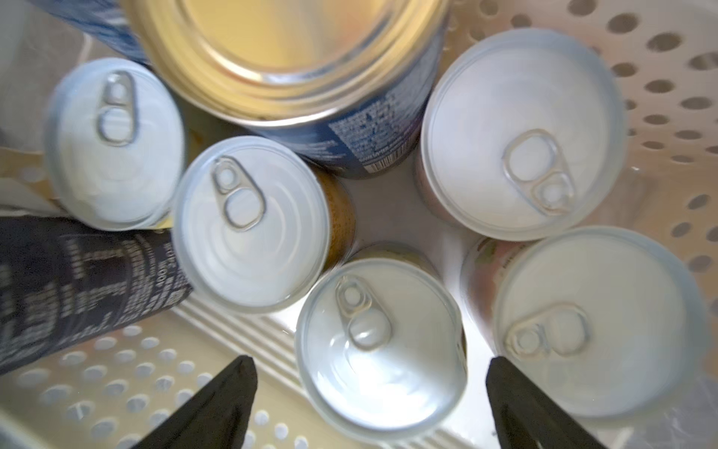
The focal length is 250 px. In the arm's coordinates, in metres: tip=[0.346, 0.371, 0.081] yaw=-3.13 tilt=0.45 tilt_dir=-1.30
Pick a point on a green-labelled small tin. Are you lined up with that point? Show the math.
Green-labelled small tin: at (381, 341)
Going straight down, the gripper lands at: (372, 352)
Error right in the picture ≈ 0.004 m
Error up in the picture ≈ 0.005 m
Picture right, in the arm's axes = (cos(yaw), sin(yaw)) = (cos(-3.13), sin(-3.13)) = (-1.000, -0.012)
Picture up, in the arm's axes = (-sin(yaw), cos(yaw)) = (0.012, -1.000)
Move = error right * picture right + error up * picture up = 0.004 * (-1.000, -0.012) + 0.005 * (0.012, -1.000) = (-0.004, -0.005) m
Goal = tip + move = (0.346, 0.371) + (-0.004, -0.005) = (0.342, 0.366) m
Distance to move = sqrt((-0.004)^2 + (-0.005)^2) = 0.006 m
Lined up (within 0.02 m)? 0.006 < 0.02, so yes
